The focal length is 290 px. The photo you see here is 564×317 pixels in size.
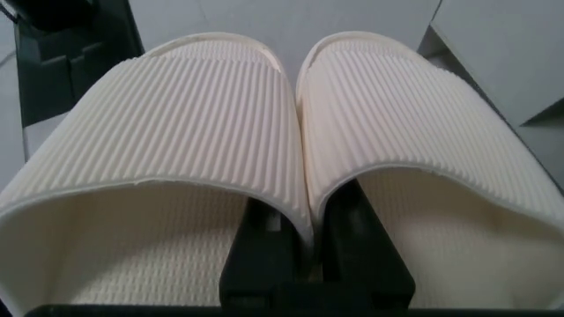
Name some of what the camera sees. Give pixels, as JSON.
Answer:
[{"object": "cream slippers", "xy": [195, 114]}]

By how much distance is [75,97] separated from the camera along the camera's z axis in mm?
882
